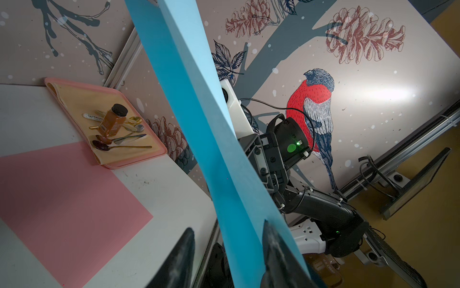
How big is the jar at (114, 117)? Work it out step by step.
Physical size ≈ 11.4 cm
Edges: (104, 136), (122, 105)
Size in pixels = √((122 - 104)² + (136 - 105)²) = 36 px
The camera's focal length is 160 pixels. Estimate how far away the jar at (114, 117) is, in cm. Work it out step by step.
Distance = focal length × physical size / size in pixels = 160 × 11.4 / 36 = 50.7 cm
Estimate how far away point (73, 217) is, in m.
0.345
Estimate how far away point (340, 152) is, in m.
0.631
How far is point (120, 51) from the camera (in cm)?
70.2
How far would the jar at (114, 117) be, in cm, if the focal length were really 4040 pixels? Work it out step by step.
Distance = focal length × physical size / size in pixels = 4040 × 11.4 / 36 = 1279.3 cm
